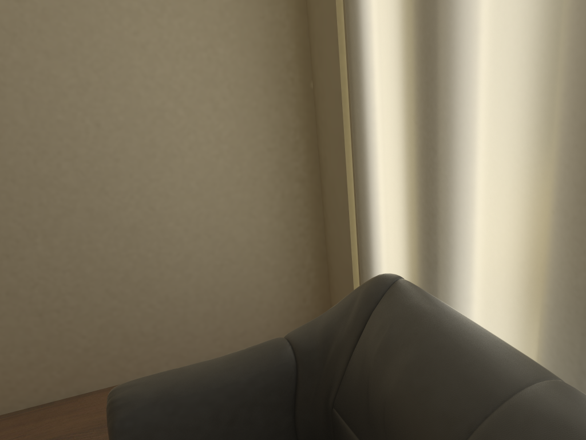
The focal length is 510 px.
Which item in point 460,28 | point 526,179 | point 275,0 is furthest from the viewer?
point 275,0

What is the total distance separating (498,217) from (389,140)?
0.57 metres

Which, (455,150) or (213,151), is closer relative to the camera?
(455,150)

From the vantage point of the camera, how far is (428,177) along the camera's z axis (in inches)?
59.9

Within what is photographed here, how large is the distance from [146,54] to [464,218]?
4.92ft

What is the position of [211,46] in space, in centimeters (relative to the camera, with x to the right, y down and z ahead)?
(-36, -76, 221)

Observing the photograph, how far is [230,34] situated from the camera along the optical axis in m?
2.22

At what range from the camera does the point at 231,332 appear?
2.65 meters

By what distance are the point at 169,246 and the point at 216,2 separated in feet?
3.65

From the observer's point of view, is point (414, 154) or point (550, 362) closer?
point (550, 362)

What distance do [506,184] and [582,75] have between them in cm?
32

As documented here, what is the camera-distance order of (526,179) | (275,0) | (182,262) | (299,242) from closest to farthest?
(526,179) < (275,0) < (182,262) < (299,242)

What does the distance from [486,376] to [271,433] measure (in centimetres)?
75

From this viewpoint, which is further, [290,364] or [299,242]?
[299,242]

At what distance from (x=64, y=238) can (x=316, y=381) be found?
1.40 meters

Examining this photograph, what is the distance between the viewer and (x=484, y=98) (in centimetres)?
121

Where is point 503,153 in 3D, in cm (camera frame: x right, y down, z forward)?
(49, -15, 118)

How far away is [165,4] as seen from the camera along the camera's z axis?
6.93 ft

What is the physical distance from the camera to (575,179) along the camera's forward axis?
998 millimetres

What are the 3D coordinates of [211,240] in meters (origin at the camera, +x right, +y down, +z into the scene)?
(-0.40, 0.10, 2.47)

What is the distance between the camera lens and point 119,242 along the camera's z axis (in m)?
2.34

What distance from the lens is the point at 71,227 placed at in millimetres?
2256

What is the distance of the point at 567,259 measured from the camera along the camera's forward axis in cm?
106
